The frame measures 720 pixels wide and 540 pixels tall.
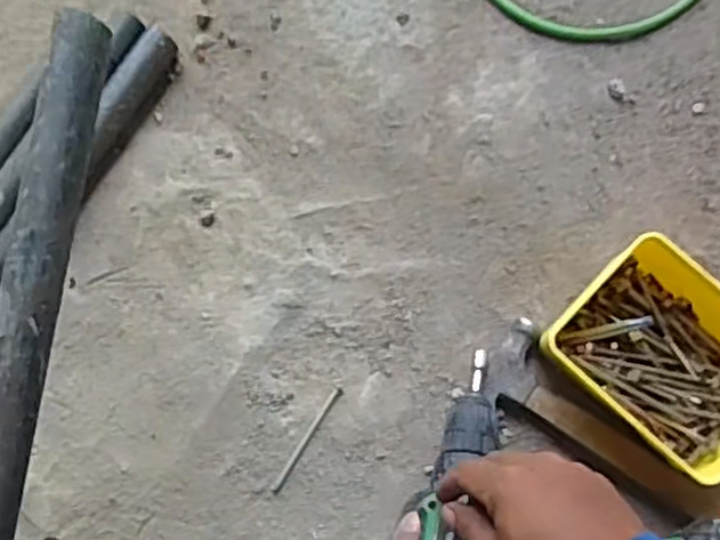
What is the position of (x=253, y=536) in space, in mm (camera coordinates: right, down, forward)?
(-85, 211, 602)

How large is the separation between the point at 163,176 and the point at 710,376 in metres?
0.457

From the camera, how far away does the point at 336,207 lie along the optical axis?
674 millimetres

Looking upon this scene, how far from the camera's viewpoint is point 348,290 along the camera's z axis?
2.157ft

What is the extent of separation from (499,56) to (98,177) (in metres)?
0.346

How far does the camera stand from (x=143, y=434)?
0.618 m

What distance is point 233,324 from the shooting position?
648mm

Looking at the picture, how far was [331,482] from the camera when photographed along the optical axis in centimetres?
61.6

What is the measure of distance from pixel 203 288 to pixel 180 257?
3.3cm

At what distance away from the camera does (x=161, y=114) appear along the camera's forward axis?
697mm

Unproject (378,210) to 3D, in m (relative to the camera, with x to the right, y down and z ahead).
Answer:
(0.013, -0.044, 0.673)

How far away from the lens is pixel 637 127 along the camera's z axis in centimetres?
68.0

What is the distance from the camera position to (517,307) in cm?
64.8

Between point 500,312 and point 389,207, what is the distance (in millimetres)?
125

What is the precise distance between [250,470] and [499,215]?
0.286 metres

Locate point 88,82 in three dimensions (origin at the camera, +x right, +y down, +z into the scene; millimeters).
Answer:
(-140, -92, 419)

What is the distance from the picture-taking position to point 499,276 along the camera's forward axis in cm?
65.6
